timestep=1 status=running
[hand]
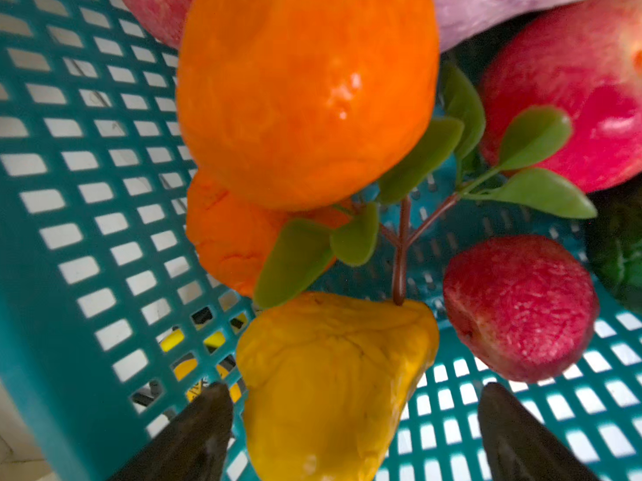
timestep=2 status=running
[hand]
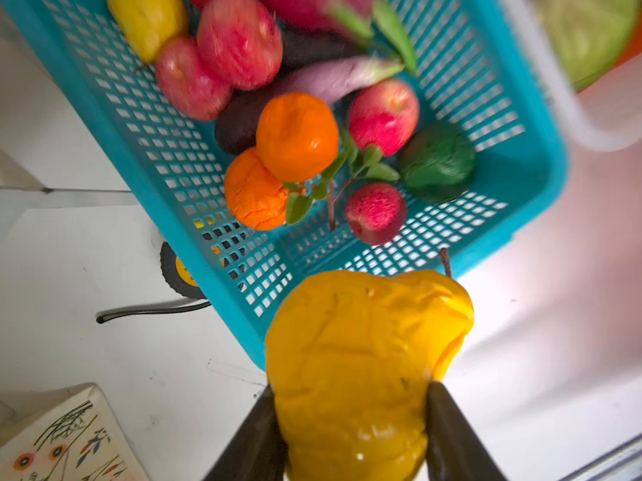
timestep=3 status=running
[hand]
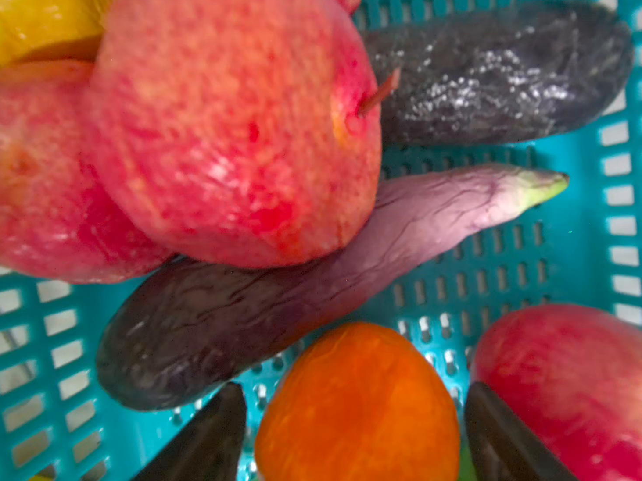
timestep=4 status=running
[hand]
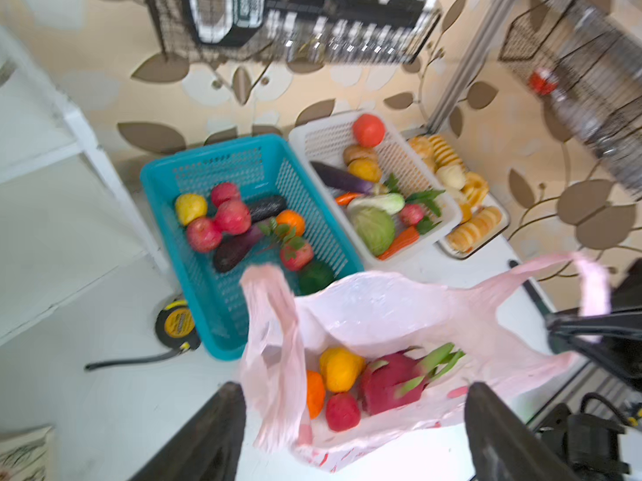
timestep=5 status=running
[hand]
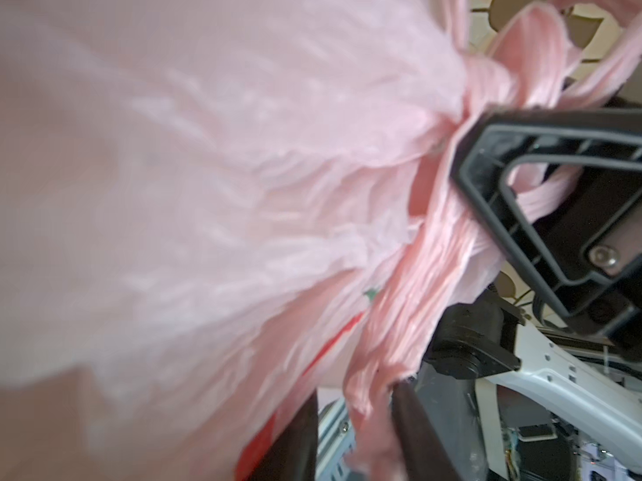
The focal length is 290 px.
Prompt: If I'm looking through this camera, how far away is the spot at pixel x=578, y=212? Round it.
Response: About 0.09 m.

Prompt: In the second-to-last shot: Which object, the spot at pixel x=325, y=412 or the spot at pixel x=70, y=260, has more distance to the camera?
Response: The spot at pixel x=325, y=412.

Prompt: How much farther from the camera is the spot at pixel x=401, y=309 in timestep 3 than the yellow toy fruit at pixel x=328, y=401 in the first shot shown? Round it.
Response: 0.03 m.

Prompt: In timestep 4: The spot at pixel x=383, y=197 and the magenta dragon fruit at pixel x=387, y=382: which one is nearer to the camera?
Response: The magenta dragon fruit at pixel x=387, y=382.

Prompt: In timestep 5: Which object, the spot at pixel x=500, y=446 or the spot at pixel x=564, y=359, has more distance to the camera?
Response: The spot at pixel x=500, y=446.

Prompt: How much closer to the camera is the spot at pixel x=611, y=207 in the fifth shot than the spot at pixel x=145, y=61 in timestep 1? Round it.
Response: 0.06 m.

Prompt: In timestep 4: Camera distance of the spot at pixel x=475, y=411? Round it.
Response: About 0.08 m.

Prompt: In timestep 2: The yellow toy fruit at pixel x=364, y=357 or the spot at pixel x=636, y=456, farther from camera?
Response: The spot at pixel x=636, y=456.

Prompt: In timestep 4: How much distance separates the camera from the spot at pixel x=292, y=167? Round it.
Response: About 0.60 m.

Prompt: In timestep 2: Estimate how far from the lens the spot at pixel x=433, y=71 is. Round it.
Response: About 0.24 m.

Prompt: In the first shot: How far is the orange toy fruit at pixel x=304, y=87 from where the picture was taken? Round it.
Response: About 0.06 m.

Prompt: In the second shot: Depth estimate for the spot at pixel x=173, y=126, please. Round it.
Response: About 0.26 m.

